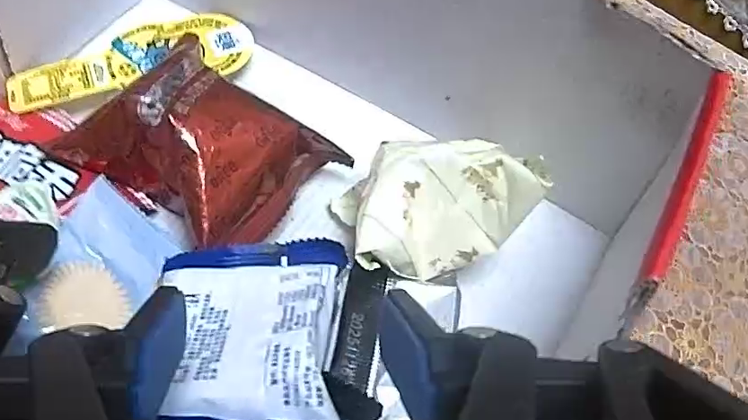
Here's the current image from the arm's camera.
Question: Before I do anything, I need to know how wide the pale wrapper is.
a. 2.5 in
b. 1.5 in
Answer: a

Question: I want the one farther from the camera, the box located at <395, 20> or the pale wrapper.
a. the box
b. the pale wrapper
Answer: a

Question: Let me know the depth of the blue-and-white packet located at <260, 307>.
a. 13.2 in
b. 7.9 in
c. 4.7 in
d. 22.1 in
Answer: b

